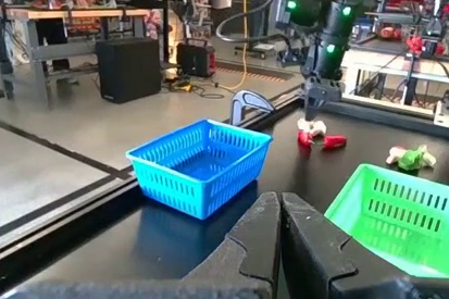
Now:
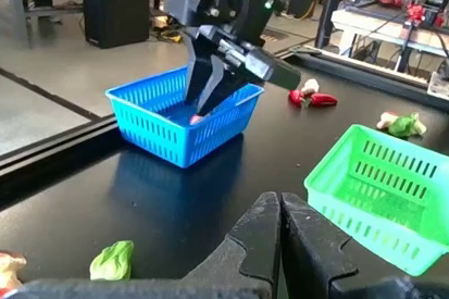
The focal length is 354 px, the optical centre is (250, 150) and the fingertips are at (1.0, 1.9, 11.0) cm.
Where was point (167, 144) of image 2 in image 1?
[186, 197]
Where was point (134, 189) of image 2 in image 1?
[157, 244]
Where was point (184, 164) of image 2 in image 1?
[202, 216]
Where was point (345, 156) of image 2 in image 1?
[356, 195]
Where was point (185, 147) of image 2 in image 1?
[202, 199]
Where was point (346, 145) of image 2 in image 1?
[356, 184]
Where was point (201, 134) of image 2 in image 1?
[217, 185]
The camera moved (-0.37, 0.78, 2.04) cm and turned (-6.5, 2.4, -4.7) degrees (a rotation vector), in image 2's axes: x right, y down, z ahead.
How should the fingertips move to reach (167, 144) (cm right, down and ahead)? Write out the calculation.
Same point in image 1: (186, 197)
Lens distortion: small
With the camera's turn undone = (186, 197) rotated by (6.5, -2.4, 4.7) degrees = (169, 151)
Disparity in y = 151 − 144 = 7 px, too small to triangulate
Depth by eye ≈ 34.3 cm
Right of the camera = (x − centre x) × depth / focal length = (167 − 250) × 34.3 / 354 = -8.0 cm
Down from the camera = (y − centre y) × depth / focal length = (144 − 150) × 34.3 / 354 = -0.6 cm
From the fingertips = (right, down, depth) − fingertips = (-8.0, -0.6, 34.3) − (1.0, 1.9, 11.0) = (-9.0, -2.5, 23.3) cm
Between the fingers? no
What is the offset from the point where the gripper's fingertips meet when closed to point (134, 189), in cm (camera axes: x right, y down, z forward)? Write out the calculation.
Same point in image 1: (157, 244)
Lens distortion: small
With the camera's turn undone = (157, 244) rotated by (6.5, -2.4, 4.7) degrees = (137, 195)
Disparity in y = 195 − 189 = 6 px, too small to triangulate
Depth by eye ≈ 31.6 cm
Right of the camera = (x − centre x) × depth / focal length = (134 − 250) × 31.6 / 354 = -10.4 cm
Down from the camera = (y − centre y) × depth / focal length = (189 − 150) × 31.6 / 354 = 3.5 cm
From the fingertips = (right, down, depth) − fingertips = (-10.4, 3.5, 31.6) − (1.0, 1.9, 11.0) = (-11.4, 1.6, 20.6) cm
Between the fingers? no
